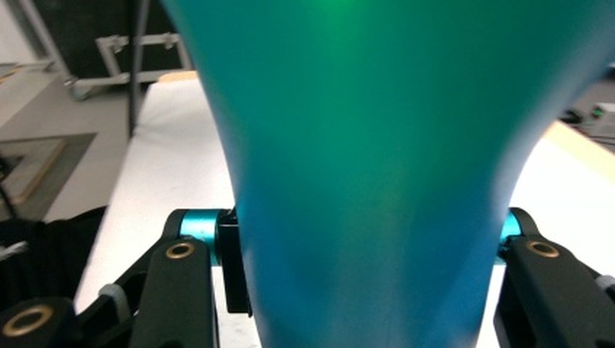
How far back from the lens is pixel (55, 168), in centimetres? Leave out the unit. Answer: 152.6
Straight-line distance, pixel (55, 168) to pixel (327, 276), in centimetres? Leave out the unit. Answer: 191.2
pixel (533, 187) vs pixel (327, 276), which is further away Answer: pixel (533, 187)
